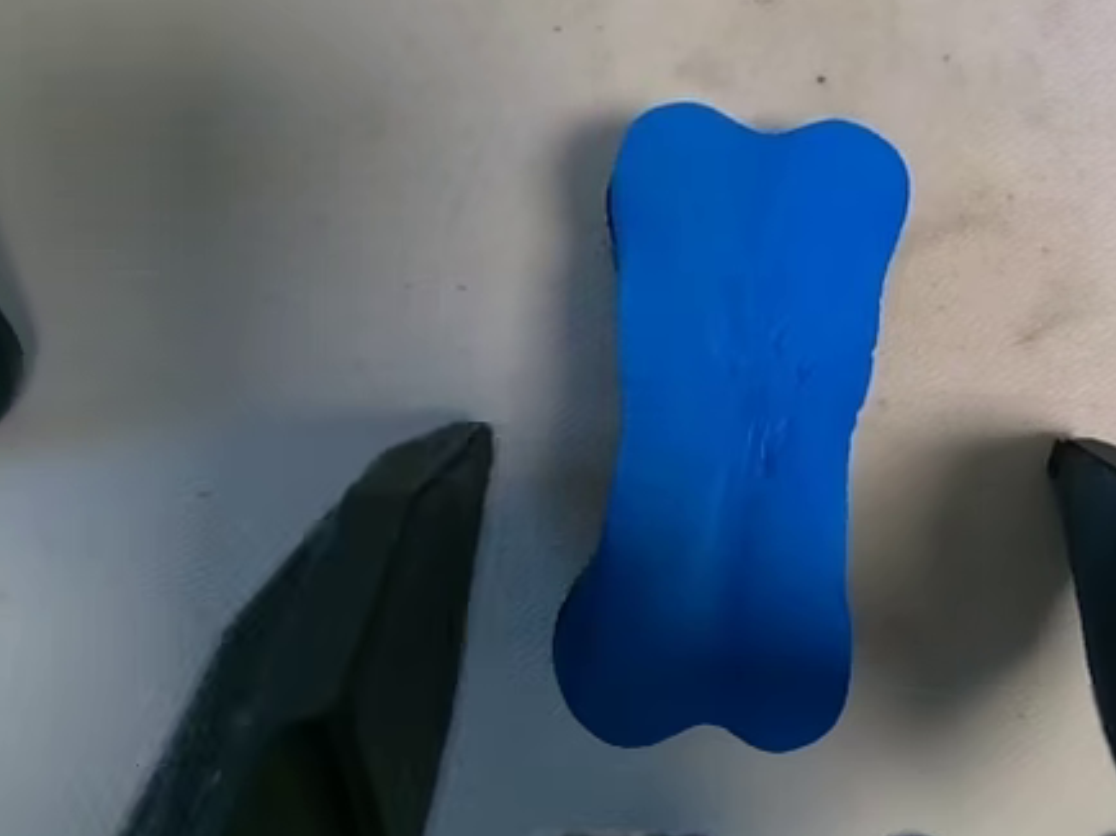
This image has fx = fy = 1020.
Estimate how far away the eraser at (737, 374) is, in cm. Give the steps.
Physical size ≈ 6.7 cm
Edges: (695, 727), (766, 132)
Apparent size = √((766 − 695)² + (727 − 132)²) = 599 px
Distance from the camera = focal length × physical size ÷ apparent size = 1020 × 6.7 ÷ 599 = 11.4 cm
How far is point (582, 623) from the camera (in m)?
0.114
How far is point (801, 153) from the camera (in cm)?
11.5
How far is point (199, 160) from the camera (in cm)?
12.8
